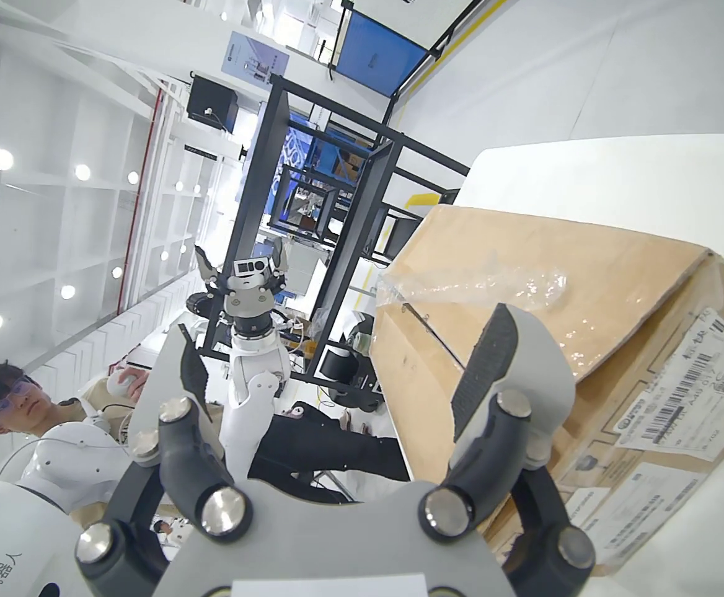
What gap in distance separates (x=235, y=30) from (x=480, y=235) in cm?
368.6

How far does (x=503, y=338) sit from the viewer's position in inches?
3.51

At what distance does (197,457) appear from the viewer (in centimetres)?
6.6

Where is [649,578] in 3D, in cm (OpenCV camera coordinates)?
(22.0, 21.4, 20.8)

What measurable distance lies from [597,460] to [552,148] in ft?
1.48

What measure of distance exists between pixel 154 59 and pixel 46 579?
3968 millimetres

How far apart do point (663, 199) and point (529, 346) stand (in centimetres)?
33.6

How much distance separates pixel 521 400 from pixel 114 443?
0.62 meters

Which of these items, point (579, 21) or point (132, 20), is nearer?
point (579, 21)

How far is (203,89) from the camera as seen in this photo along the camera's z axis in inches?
110.88

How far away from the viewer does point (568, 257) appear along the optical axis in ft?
0.60

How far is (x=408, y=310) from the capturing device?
35.6cm

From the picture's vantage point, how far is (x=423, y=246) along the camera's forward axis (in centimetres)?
36.5

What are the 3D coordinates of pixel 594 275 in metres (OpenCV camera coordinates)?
(0.126, -0.012, 0.163)

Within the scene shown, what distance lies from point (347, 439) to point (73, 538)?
72.9 centimetres

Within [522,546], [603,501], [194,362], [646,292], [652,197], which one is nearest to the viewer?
[522,546]

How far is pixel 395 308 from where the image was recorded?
1.285ft

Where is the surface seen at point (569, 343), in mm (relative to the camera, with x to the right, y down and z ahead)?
(105, 24, 154)

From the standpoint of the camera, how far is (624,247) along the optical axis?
0.15 m

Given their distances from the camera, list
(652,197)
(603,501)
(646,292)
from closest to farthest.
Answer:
(646,292)
(603,501)
(652,197)

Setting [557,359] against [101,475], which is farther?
[101,475]

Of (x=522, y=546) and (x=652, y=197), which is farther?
(x=652, y=197)

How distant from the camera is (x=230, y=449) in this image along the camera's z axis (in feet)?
1.68
